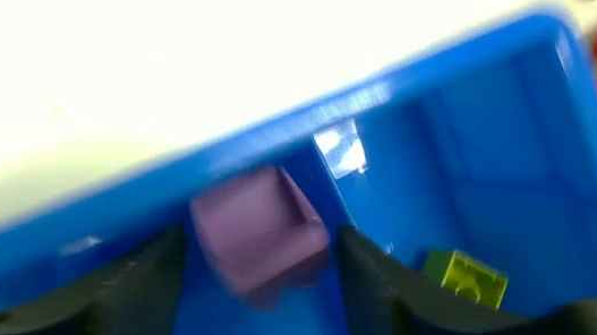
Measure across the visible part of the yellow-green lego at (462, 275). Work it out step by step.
Physical span ≈ 3.7 cm
Edge pixels: (426, 257), (504, 296)
Span in the image = √((504 − 426)² + (296 − 257)²) = 87 px
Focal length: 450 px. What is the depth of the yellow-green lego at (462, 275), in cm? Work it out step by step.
Distance from the camera = focal length × physical span / span in the image = 450 × 3.7 / 87 = 19.1 cm
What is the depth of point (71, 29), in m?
0.182
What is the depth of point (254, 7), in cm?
20.1
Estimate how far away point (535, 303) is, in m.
0.195
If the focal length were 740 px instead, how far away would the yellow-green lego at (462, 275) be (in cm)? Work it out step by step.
Distance from the camera = focal length × physical span / span in the image = 740 × 3.7 / 87 = 31.5 cm
